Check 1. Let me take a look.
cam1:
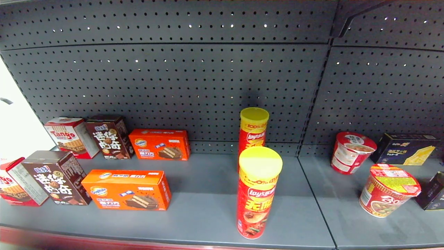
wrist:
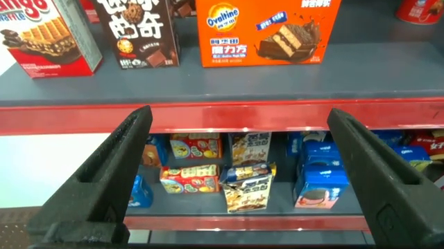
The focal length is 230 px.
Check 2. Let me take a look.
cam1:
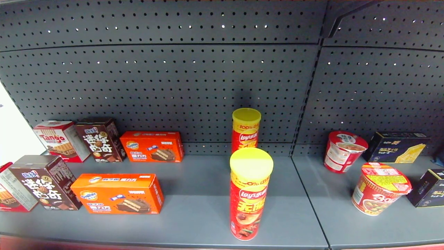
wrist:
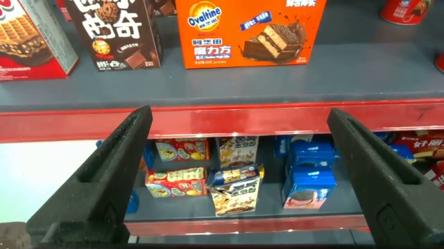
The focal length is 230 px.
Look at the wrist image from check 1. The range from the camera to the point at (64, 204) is 6.9 centimetres.
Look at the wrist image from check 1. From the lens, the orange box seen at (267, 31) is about 29.1 centimetres away.
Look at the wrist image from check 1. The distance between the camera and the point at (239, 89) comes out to 29.6 centimetres.
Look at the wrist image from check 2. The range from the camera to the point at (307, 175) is 52.2 centimetres.
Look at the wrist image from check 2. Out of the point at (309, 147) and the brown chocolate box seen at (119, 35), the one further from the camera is the point at (309, 147).
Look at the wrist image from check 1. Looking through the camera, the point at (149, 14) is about 28.0 centimetres away.
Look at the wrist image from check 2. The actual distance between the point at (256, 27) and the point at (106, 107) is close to 21.0 centimetres.
